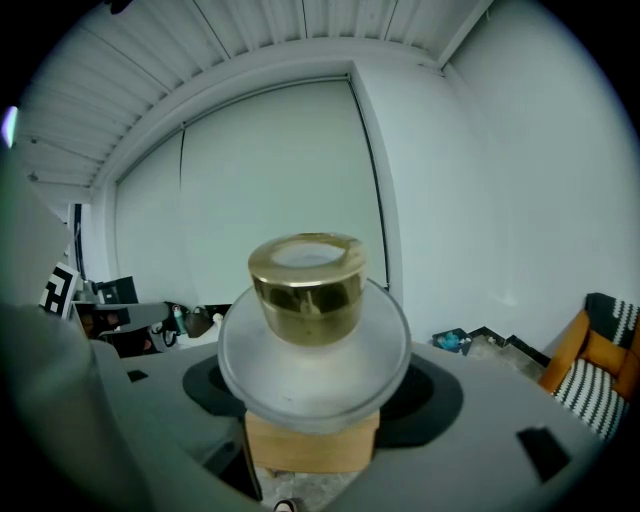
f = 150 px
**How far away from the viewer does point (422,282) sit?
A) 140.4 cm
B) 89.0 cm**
B

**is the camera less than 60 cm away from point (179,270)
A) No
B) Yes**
A

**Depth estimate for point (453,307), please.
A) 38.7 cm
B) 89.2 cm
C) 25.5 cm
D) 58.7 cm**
B

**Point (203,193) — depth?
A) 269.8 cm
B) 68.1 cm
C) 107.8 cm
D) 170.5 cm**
C

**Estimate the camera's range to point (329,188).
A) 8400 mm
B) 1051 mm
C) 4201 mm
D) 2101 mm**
B

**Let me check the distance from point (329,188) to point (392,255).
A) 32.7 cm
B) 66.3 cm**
B

